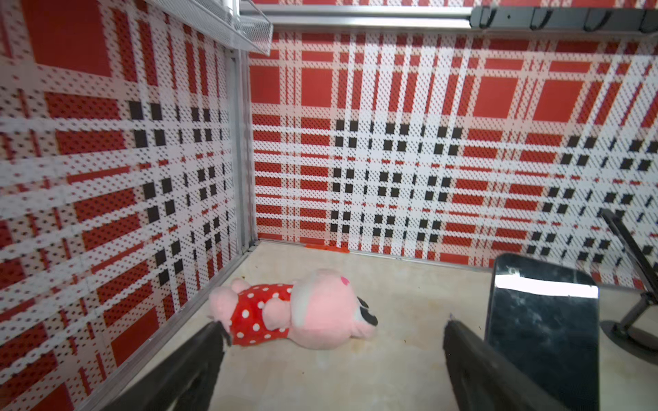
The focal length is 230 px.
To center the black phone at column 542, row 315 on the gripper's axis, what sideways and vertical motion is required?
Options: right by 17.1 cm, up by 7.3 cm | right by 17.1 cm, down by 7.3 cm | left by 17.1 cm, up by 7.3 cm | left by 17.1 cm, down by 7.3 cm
right by 17.1 cm, down by 7.3 cm
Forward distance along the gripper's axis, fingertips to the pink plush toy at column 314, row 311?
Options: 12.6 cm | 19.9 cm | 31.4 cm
12.6 cm
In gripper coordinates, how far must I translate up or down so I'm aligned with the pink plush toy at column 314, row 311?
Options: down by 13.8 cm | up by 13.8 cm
down by 13.8 cm
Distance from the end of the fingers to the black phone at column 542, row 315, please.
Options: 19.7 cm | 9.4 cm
19.7 cm
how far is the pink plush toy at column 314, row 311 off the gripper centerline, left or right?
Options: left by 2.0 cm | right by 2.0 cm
left by 2.0 cm
